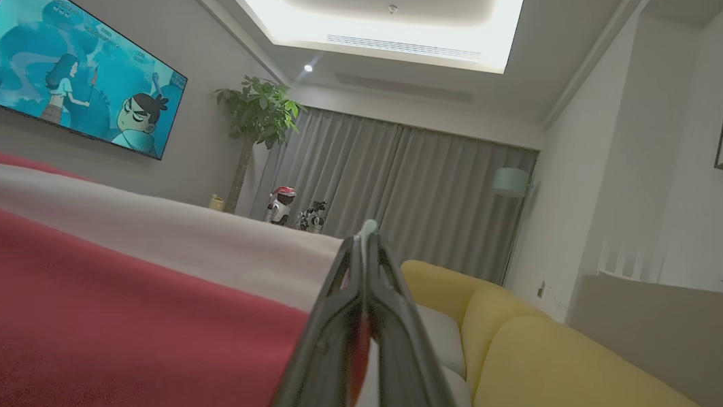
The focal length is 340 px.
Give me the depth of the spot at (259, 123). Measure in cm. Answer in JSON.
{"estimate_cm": 338.8}

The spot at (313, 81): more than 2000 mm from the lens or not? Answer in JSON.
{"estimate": true}

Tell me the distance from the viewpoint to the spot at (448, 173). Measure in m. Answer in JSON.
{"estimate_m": 3.657}

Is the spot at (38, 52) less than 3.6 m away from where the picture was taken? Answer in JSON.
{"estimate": true}

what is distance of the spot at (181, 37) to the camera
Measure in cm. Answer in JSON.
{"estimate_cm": 271.1}

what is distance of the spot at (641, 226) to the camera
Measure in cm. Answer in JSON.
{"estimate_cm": 142.1}

